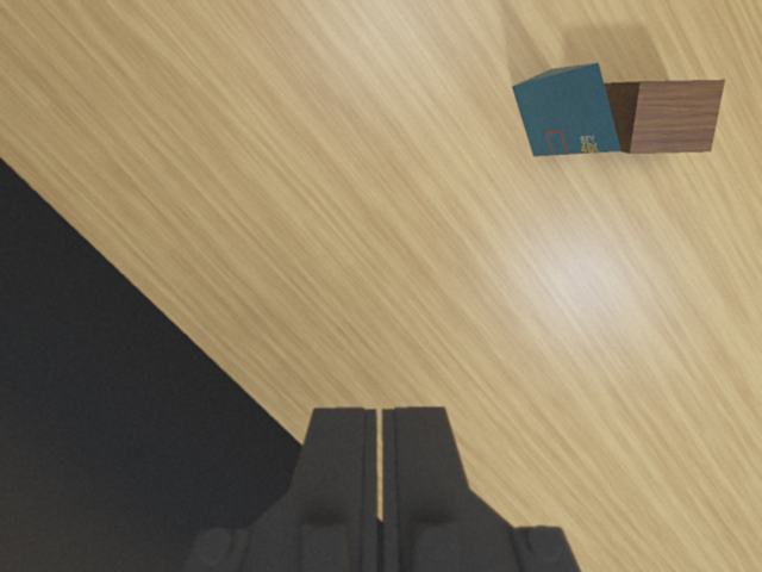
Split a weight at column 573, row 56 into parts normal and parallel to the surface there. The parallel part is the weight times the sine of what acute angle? 0°
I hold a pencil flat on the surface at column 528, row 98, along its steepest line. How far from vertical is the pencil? 21°
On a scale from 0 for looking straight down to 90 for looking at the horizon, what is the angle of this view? 20°
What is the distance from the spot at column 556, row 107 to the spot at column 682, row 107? 3.2 in
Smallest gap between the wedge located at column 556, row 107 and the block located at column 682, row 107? 0.7 in
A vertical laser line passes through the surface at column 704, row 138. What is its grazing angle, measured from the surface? 90°
